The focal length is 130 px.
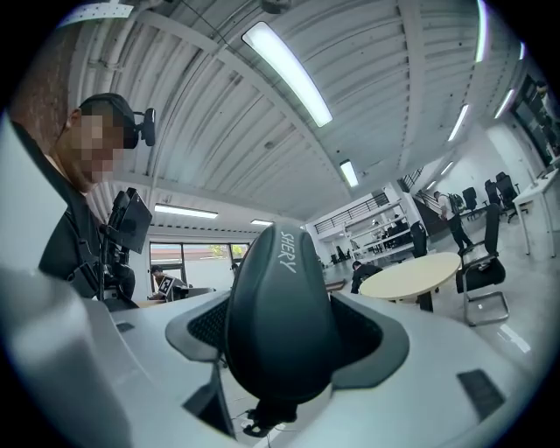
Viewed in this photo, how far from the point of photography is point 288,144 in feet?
6.083

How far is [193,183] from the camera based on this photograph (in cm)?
197.0

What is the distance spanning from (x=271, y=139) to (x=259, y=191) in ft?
4.134

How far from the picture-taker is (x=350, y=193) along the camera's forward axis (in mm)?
3985

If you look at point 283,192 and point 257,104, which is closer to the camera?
point 257,104

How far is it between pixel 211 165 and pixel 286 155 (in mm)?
1222

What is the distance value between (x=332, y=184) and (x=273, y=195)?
1600 millimetres

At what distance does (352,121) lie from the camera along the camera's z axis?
1.599m

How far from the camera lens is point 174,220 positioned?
2.740m

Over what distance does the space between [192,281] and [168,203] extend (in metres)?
2.337

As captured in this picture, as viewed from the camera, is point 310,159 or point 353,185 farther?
point 353,185

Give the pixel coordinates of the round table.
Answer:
(409, 273)

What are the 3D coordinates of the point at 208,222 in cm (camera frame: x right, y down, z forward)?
(-208.9, -11.3, 345.8)

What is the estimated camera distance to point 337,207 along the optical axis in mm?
4565

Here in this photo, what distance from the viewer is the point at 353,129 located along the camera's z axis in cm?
176.7

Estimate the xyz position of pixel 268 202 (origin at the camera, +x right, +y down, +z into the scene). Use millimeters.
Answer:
(-369, -623, 3366)

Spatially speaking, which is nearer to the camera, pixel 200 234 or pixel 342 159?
pixel 342 159

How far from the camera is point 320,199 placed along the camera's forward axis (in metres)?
4.055
